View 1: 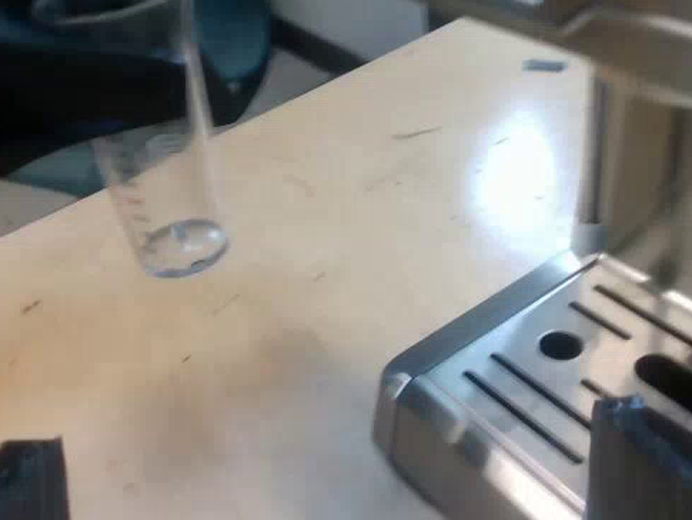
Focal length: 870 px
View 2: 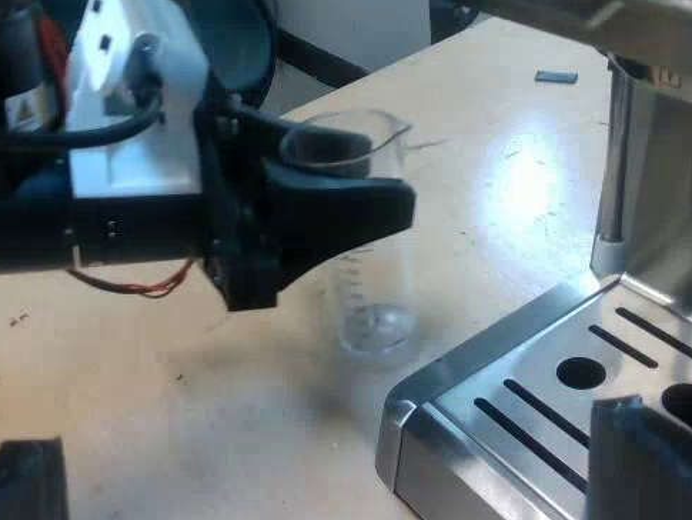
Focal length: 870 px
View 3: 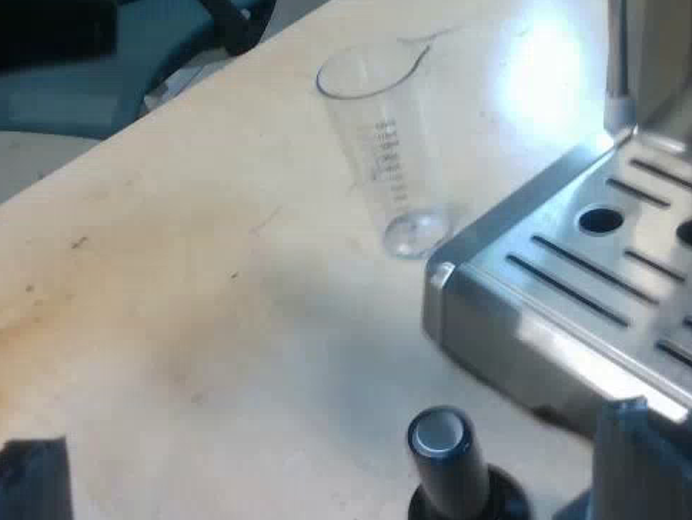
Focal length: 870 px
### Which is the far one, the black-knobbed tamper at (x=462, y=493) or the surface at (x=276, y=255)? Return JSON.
{"answer": "surface at (x=276, y=255)"}

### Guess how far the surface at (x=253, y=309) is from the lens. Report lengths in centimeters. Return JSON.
{"answer_cm": 49.2}

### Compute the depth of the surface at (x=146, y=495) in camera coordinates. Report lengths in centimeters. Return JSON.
{"answer_cm": 41.8}

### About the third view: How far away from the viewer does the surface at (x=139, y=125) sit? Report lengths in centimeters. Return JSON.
{"answer_cm": 67.6}

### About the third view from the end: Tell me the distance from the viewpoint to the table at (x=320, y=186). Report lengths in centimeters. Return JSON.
{"answer_cm": 62.3}

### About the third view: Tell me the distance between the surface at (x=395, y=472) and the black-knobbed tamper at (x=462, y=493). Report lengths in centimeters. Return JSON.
{"answer_cm": 6.8}

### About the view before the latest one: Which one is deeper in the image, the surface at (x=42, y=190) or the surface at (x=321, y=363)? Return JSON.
{"answer": "surface at (x=321, y=363)"}

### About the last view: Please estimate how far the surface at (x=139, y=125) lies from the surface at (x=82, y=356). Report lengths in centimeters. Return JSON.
{"answer_cm": 23.7}

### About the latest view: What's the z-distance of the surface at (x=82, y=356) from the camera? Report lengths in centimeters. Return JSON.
{"answer_cm": 50.1}

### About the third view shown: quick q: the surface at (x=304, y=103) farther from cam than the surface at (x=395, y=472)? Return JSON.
{"answer": true}

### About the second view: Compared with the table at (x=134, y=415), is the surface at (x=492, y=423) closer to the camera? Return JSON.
{"answer": true}

